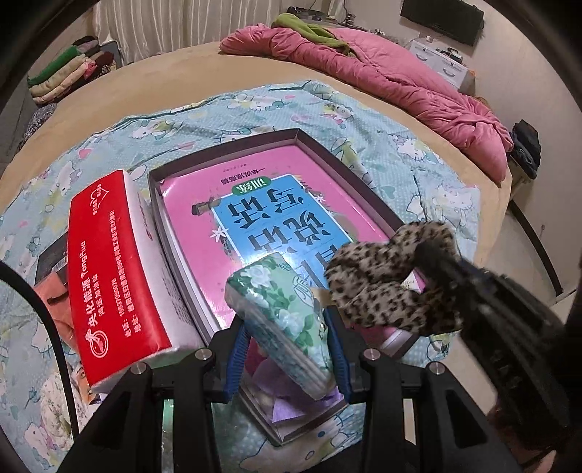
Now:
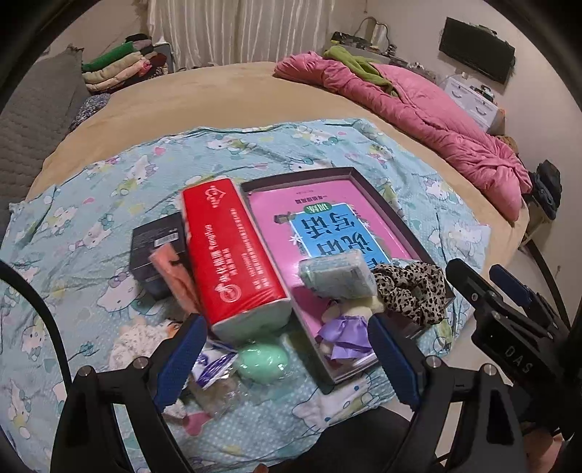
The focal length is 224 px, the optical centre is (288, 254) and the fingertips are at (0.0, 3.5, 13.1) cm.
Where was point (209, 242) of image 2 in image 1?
[81, 267]
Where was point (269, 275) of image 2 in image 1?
[148, 310]
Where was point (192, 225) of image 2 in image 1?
[70, 244]
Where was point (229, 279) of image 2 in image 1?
[97, 322]
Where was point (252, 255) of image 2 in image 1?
[123, 281]
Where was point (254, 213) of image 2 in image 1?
[165, 207]
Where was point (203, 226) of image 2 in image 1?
[79, 244]
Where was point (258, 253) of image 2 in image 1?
[134, 275]
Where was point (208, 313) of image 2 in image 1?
[86, 371]
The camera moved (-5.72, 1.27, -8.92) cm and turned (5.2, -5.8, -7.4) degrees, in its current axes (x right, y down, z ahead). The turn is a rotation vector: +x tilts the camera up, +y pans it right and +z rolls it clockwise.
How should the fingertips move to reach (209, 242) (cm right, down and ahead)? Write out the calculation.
In image 1: (81, 267)
Lens distortion: too large to triangulate
Estimated depth ≈ 20.8 cm
Right of the camera ≈ -7.8 cm
Down from the camera ≈ -1.1 cm
From the fingertips = (right, down, depth) − fingertips = (-7.8, -1.1, 20.8) − (0.0, 3.5, 13.1) = (-7.8, -4.6, 7.7) cm
Would the fingertips close on that exact spot? no
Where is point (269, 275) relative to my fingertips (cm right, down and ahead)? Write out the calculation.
In image 1: (148, 310)
Lens distortion: too large to triangulate
Estimated depth ≈ 19.5 cm
Right of the camera = (x − centre x) × depth ÷ focal length = (269 − 288) × 19.5 ÷ 224 = -1.7 cm
Down from the camera = (y − centre y) × depth ÷ focal length = (275 − 254) × 19.5 ÷ 224 = 1.8 cm
From the fingertips = (right, down, depth) − fingertips = (-1.7, 1.8, 19.5) − (0.0, 3.5, 13.1) = (-1.7, -1.7, 6.4) cm
Would the fingertips close on that exact spot? no
